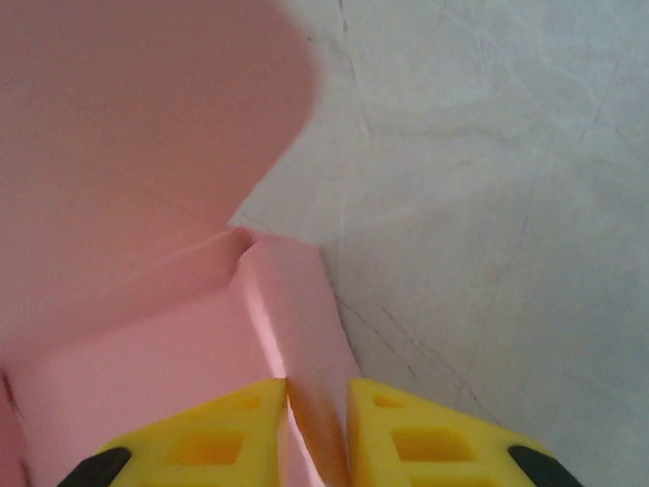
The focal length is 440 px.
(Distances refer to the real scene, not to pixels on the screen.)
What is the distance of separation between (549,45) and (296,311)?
95 mm

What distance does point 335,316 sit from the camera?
12.8 centimetres

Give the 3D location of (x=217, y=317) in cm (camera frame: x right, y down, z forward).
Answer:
(-3.6, 2.5, 14.8)

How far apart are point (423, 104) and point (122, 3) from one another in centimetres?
12.8

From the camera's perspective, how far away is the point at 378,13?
0.412 ft

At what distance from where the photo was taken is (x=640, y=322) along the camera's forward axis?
103mm

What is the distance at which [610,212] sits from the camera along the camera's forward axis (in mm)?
105

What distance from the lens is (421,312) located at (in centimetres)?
12.2

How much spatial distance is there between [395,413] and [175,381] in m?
0.10

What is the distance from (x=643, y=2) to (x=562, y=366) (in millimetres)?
87

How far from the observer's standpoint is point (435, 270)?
0.12 m

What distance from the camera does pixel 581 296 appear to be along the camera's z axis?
4.23 inches

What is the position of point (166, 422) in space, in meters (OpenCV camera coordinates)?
(-0.026, 0.030, 0.072)

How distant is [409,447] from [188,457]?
0.04 meters

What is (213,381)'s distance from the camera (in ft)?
0.49

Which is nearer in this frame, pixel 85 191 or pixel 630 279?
pixel 630 279

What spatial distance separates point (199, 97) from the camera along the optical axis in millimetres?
151

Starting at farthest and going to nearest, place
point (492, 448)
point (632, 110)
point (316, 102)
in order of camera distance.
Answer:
point (316, 102) > point (632, 110) > point (492, 448)

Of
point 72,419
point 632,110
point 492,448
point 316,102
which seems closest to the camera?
point 492,448

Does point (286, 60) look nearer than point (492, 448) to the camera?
No

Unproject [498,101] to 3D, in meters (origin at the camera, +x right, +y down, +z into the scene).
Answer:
(0.045, -0.037, 0.114)

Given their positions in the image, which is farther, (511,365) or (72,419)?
(72,419)
